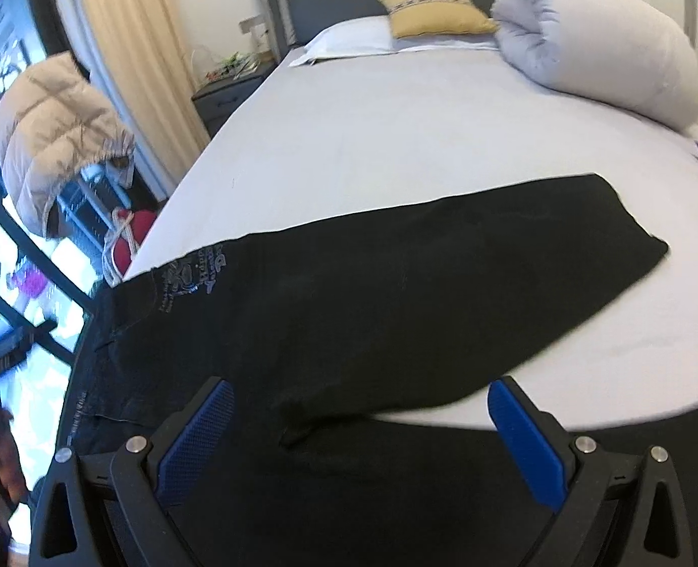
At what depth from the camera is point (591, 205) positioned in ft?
1.138

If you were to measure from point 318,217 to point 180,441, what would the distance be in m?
0.376

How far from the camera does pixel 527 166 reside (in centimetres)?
42.1

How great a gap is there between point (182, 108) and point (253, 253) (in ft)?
6.182

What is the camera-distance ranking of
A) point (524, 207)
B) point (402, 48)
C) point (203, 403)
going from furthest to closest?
1. point (402, 48)
2. point (524, 207)
3. point (203, 403)

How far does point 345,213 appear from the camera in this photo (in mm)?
418

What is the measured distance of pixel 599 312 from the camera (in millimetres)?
250

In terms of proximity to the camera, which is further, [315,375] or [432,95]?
[432,95]

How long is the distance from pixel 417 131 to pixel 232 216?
1.222ft

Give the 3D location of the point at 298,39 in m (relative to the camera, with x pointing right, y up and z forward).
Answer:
(-0.341, 1.526, 1.499)

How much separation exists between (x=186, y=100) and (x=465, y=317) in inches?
84.29

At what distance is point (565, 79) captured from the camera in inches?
23.56

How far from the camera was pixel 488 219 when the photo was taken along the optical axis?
364 millimetres

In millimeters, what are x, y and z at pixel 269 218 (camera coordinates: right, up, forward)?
(-119, 96, 447)

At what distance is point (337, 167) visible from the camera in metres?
0.498

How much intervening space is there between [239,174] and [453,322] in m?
0.483

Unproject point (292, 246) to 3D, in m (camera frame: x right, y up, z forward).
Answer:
(-0.067, 0.045, 0.370)

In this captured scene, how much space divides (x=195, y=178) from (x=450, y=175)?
0.523 m

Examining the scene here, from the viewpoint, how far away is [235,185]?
1.746 ft

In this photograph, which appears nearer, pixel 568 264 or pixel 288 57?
pixel 568 264

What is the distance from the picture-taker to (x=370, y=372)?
0.262m

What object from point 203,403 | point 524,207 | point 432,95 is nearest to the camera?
point 203,403
